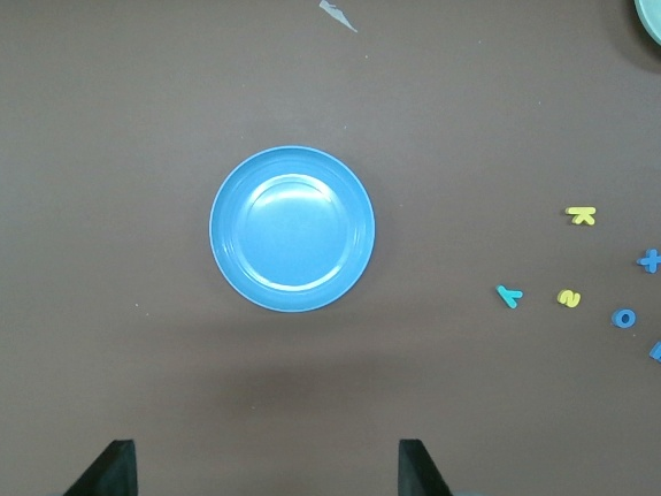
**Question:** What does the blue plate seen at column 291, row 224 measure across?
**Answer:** About 19.6 centimeters

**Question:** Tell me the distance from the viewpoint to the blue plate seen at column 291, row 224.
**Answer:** About 54.8 centimeters

